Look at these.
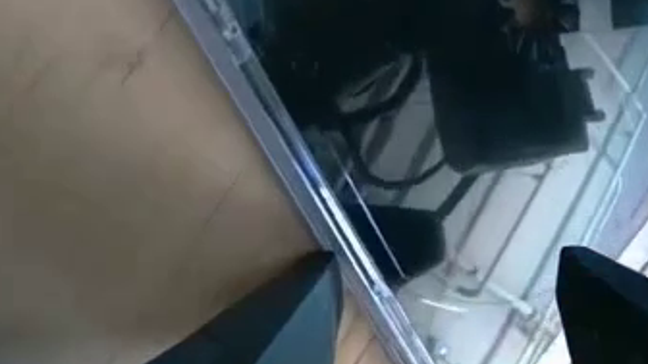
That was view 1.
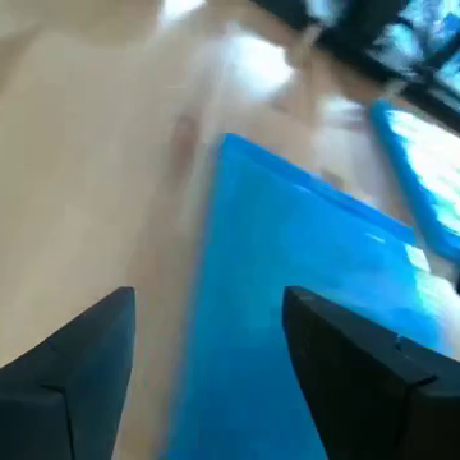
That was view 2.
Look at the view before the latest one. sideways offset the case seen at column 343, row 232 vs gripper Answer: Left 0.018 m.
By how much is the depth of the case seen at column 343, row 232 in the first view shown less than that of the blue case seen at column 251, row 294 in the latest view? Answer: 0.078 m.
